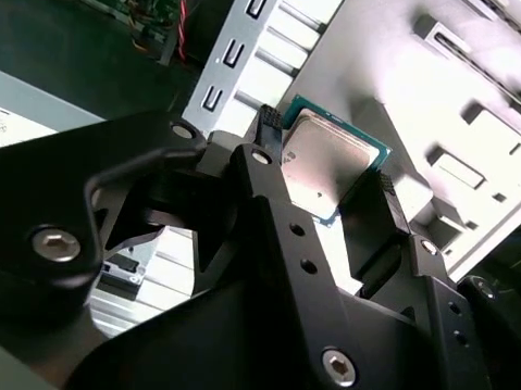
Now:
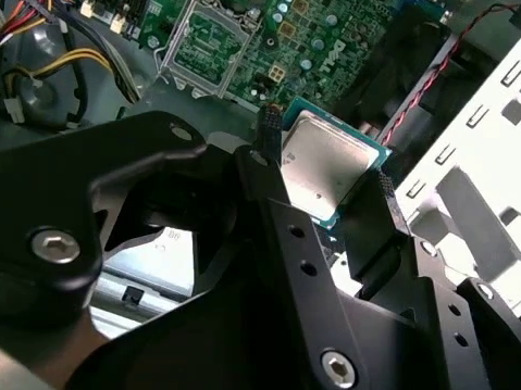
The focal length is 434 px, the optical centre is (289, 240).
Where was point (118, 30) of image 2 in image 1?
out of view
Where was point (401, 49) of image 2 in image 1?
out of view
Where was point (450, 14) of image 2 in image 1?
out of view
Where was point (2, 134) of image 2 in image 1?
out of view
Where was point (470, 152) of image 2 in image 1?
[382, 78]
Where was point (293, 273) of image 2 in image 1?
on the gripper
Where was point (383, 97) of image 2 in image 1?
out of view
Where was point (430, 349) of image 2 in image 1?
on the gripper
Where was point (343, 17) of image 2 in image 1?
out of view
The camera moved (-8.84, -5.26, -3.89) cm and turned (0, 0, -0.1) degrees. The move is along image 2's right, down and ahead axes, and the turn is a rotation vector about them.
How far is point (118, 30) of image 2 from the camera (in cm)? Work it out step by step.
Same point in image 1: out of view, so can't triangulate
Estimated depth ≈ 29.8 cm
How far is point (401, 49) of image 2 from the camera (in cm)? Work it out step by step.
Same point in image 1: out of view, so can't triangulate
Estimated depth ≈ 25.9 cm
